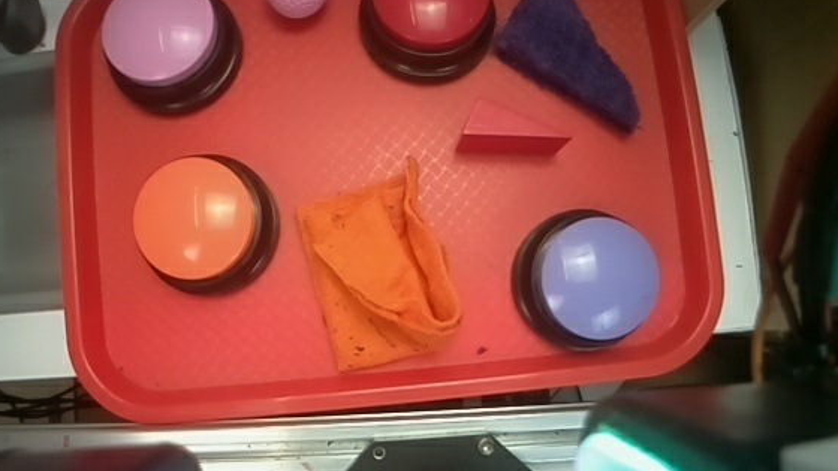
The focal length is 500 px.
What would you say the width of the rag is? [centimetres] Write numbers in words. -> Eight centimetres
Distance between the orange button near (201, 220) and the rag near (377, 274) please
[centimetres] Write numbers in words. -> Ten centimetres
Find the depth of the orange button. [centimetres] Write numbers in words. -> Twenty-eight centimetres
